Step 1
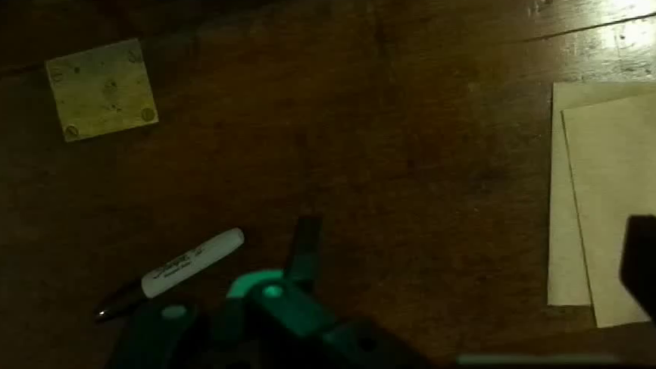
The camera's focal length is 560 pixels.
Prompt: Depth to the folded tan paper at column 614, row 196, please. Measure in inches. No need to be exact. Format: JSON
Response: {"answer_in": 15}

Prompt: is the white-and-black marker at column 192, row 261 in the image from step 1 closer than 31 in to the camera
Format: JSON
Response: {"answer": true}

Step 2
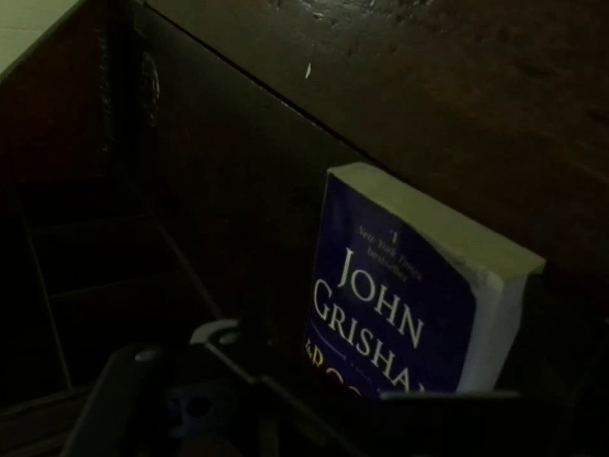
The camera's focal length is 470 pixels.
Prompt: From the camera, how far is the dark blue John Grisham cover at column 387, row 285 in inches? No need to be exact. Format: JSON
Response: {"answer_in": 8}

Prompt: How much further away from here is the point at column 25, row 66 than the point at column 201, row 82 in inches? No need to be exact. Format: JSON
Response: {"answer_in": 6}

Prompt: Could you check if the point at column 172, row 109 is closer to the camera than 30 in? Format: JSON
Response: {"answer": true}

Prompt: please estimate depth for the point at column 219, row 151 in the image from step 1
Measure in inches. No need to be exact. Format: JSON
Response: {"answer_in": 17}

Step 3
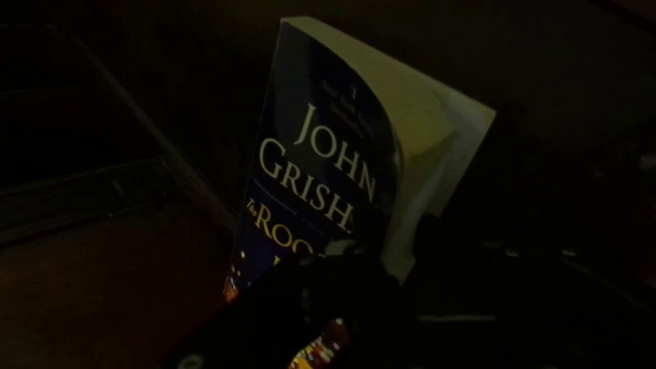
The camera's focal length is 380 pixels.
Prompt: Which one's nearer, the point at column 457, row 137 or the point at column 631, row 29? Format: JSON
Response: {"answer": "point at column 631, row 29"}

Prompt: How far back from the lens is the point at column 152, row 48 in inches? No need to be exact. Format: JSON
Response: {"answer_in": 12}

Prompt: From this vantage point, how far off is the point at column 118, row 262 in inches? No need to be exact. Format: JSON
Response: {"answer_in": 10}

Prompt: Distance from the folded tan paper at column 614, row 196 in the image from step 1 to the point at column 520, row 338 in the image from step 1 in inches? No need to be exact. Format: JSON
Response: {"answer_in": 5}

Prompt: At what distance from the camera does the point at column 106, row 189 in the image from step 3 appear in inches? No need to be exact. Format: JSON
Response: {"answer_in": 12}

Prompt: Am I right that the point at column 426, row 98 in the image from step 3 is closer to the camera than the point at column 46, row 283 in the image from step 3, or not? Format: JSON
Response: {"answer": true}

